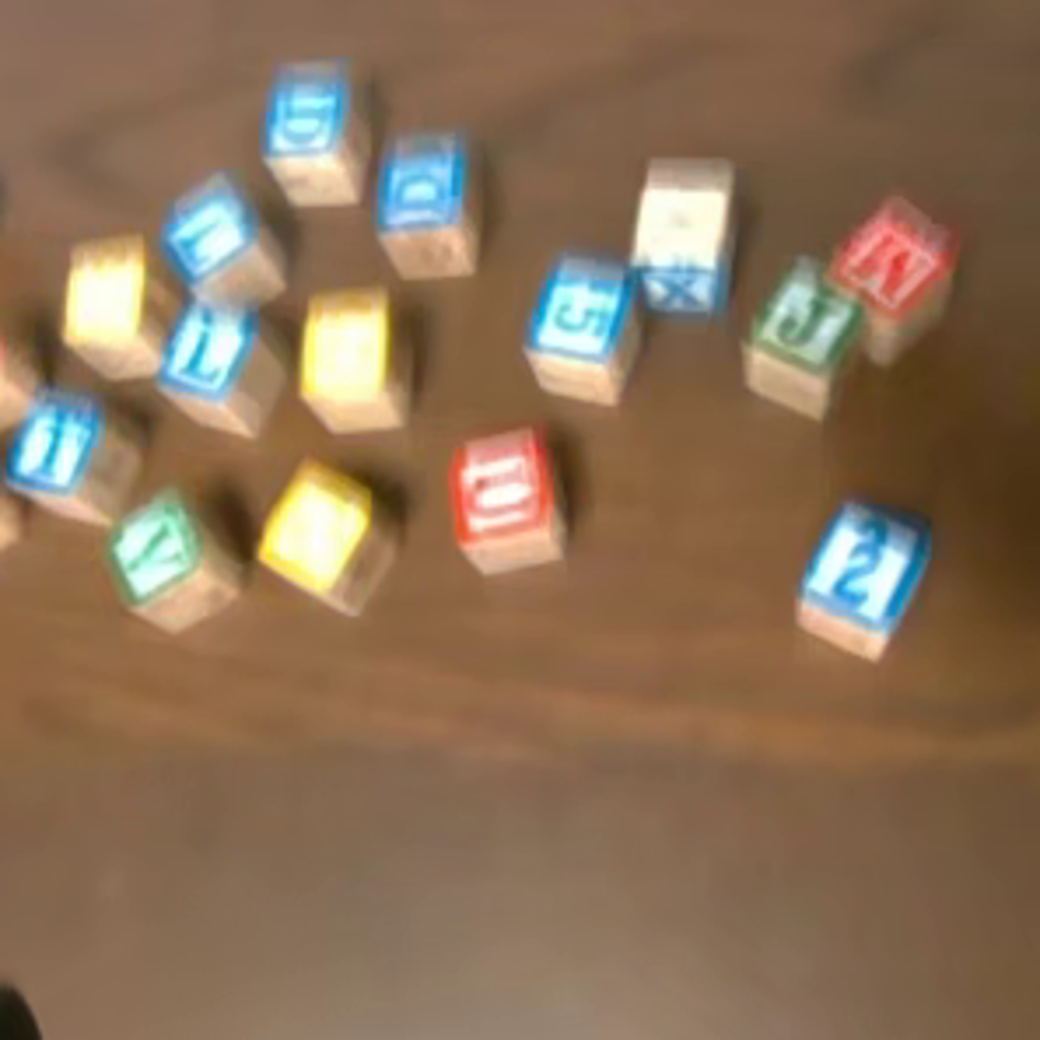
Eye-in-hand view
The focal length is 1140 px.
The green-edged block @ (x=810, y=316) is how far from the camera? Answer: The estimated depth of the green-edged block @ (x=810, y=316) from the camera is 14.5 inches.
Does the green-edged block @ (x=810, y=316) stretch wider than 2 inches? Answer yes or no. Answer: No.
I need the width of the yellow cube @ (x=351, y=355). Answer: From the image, the width of the yellow cube @ (x=351, y=355) is estimated at 1.4 inches.
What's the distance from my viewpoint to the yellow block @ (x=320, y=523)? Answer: The yellow block @ (x=320, y=523) lies at roughly 14.9 inches from the camera.
